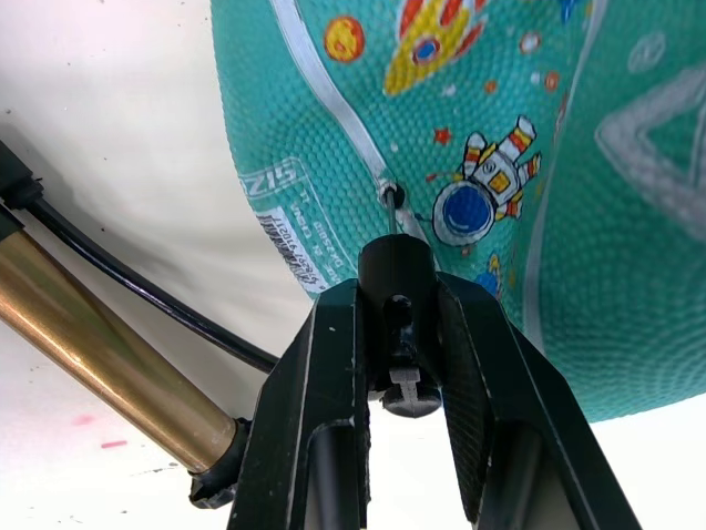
depth excess of the surface at x=50, y=51 over the surface at x=632, y=126 ... 88 millimeters.
Euclidean the surface at x=150, y=180–the surface at x=333, y=386 ... 154 millimeters.
true distance the surface at x=456, y=464 to the surface at x=29, y=448 ... 232 millimeters.
closer one (the surface at x=150, y=180, the surface at x=638, y=36) ... The surface at x=638, y=36.
real distance the surface at x=632, y=126 to the surface at x=638, y=36 ... 16 millimeters.
the surface at x=456, y=464 camera range ... 78 millimeters.
nearest pick (the surface at x=333, y=386, the surface at x=29, y=448) ... The surface at x=333, y=386.
